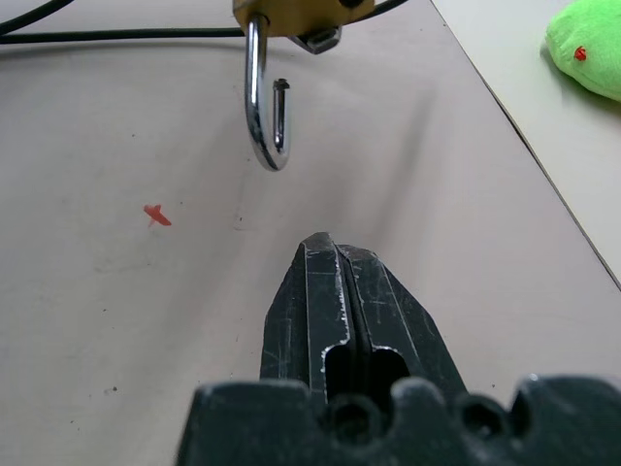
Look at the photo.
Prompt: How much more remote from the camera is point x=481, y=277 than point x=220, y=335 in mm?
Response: 31 mm

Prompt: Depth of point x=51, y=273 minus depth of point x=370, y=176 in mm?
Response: -49 mm

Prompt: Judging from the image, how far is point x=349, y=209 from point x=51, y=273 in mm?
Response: 134 mm

